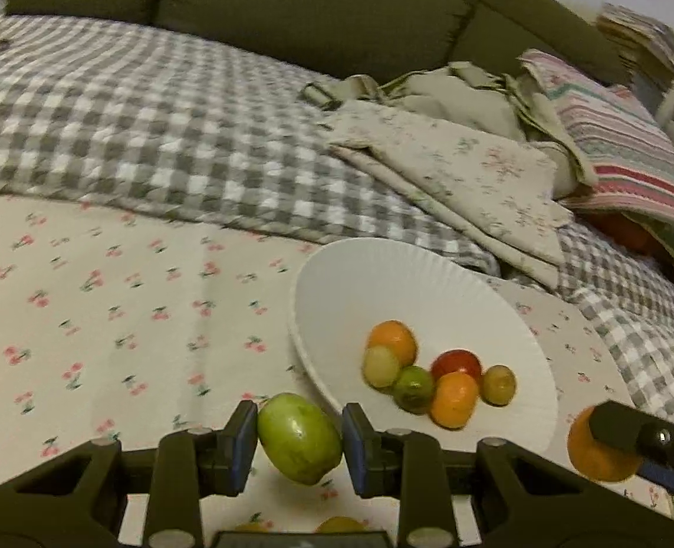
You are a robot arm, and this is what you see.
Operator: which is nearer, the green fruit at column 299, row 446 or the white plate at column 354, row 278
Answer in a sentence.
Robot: The closer one is the green fruit.
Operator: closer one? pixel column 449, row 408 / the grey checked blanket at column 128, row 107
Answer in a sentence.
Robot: Pixel column 449, row 408 is closer to the camera.
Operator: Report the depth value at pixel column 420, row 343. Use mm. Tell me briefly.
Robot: 341mm.
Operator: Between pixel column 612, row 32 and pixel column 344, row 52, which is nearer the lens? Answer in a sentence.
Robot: Pretty sure it's pixel column 344, row 52.
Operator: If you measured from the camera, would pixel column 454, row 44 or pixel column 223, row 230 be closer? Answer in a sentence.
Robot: The nearer one is pixel column 223, row 230.
